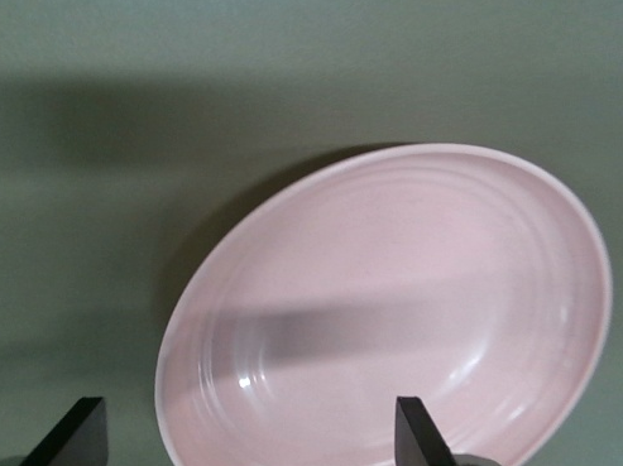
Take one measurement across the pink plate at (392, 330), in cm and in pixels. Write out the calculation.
Actual size: about 19.1 cm
Opposite edges: (158, 417), (605, 249)
Size in pixels = sqrt((605 - 158)^2 + (417 - 249)^2) = 478 px
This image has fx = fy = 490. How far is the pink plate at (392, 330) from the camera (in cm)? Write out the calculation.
Distance from the camera = focal length * actual size / size in pixels = 490 * 19.1 / 478 = 19.6 cm
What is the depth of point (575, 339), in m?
0.222
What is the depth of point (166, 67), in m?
0.160
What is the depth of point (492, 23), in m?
0.177
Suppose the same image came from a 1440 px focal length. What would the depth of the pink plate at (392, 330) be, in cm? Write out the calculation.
Distance from the camera = focal length * actual size / size in pixels = 1440 * 19.1 / 478 = 57.5 cm
